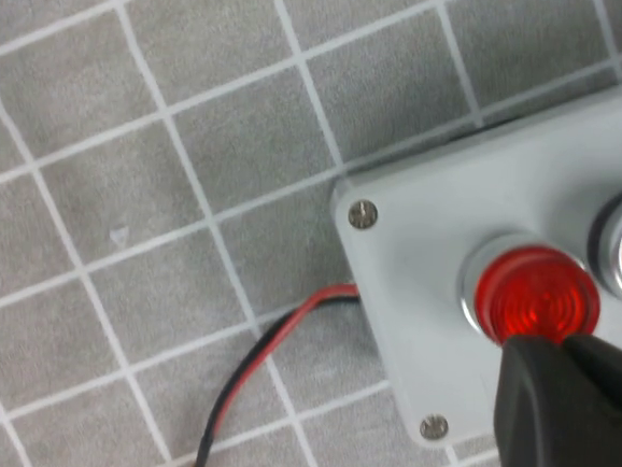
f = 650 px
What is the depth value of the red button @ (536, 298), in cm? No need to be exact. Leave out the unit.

13

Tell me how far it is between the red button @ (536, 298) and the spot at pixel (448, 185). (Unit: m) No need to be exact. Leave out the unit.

0.03

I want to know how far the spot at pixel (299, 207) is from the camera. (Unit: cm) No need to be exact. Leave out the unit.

22

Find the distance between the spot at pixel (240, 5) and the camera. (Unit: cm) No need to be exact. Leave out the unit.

21

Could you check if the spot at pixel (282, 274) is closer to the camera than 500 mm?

Yes.

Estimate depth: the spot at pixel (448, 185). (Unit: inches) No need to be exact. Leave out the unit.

6

